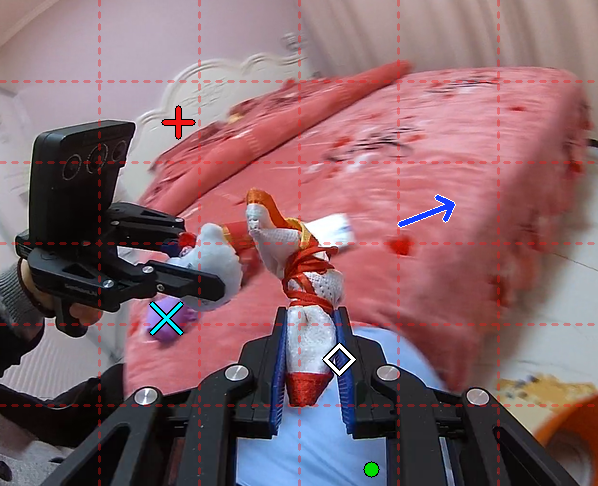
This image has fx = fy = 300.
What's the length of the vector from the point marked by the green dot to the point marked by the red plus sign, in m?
around 2.379 metres

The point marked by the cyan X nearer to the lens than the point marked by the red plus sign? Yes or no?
yes

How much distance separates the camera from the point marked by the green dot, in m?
around 0.178 metres

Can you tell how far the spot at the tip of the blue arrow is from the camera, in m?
around 0.427 metres

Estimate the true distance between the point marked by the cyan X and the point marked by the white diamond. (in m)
around 0.417 metres

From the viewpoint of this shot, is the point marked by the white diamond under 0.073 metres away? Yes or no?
no

